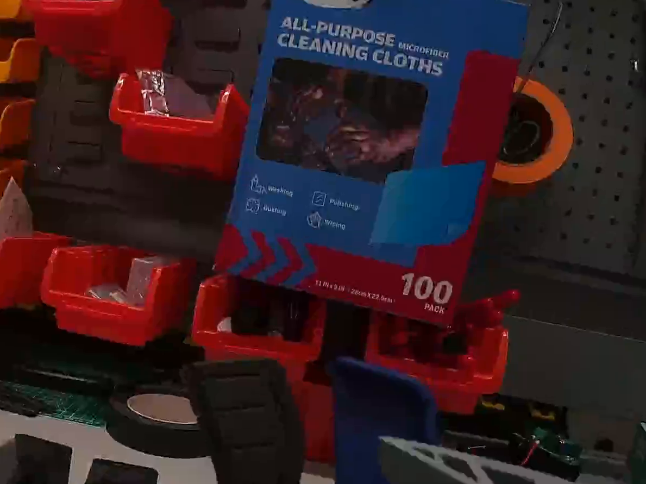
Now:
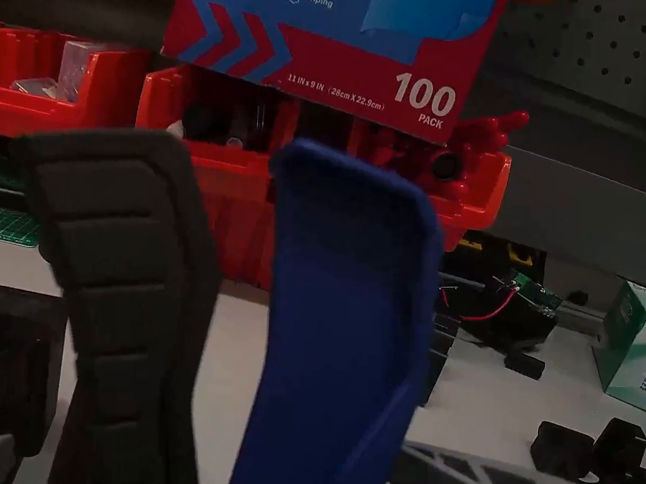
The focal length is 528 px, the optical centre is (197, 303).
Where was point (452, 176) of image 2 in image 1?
[461, 351]
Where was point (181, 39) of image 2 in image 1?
[228, 257]
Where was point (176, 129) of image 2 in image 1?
[225, 324]
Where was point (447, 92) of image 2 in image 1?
[445, 284]
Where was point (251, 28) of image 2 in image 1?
[283, 248]
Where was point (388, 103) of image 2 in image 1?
[398, 297]
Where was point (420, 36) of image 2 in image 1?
[417, 244]
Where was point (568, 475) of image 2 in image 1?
out of view
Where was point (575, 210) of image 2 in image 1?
[580, 365]
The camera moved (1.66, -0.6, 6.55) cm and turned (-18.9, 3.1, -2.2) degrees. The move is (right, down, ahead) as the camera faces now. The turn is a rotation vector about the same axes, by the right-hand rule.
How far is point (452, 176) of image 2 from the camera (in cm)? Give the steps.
Match in image 1: (461, 351)
Lens distortion: too large to triangulate
Depth ≈ 31.1 cm
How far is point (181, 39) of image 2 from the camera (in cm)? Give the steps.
Match in image 1: (228, 257)
Lens distortion: too large to triangulate
Depth ≈ 30.5 cm
